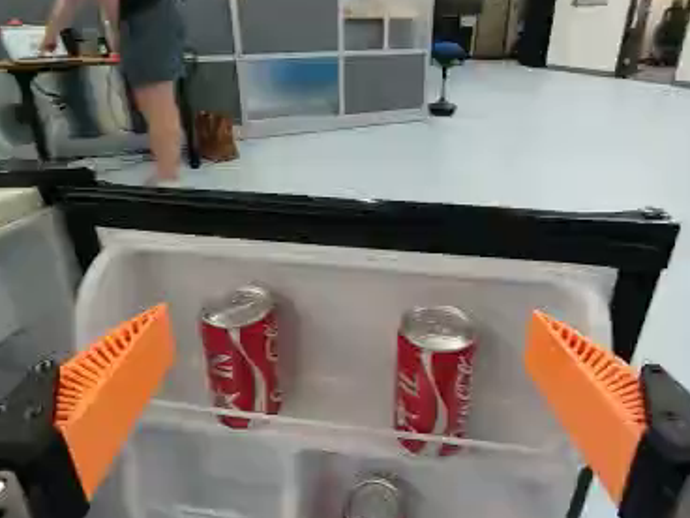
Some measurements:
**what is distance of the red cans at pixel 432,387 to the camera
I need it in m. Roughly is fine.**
Close to 0.3 m.

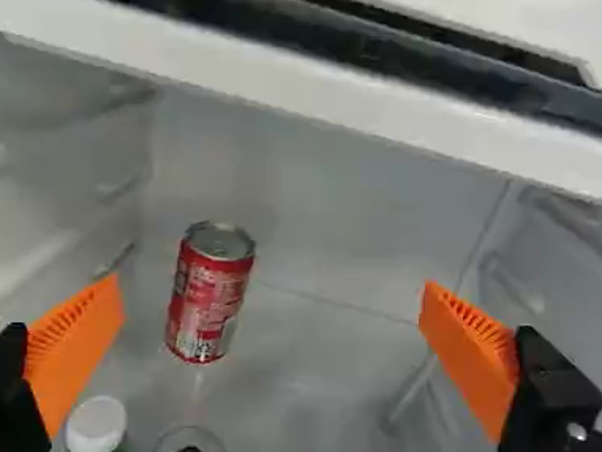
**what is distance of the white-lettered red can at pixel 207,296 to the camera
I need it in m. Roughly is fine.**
Close to 0.3 m.

